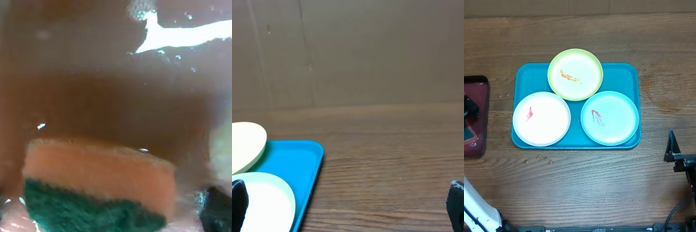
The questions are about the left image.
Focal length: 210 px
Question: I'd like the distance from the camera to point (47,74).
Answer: About 6.1 centimeters

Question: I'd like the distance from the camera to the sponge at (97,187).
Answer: About 6.9 centimeters

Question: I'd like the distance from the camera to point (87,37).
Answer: About 5.8 centimeters

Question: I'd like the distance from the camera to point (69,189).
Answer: About 7.0 centimeters

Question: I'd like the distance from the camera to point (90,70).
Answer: About 6.2 centimeters

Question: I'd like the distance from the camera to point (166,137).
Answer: About 7.5 centimeters

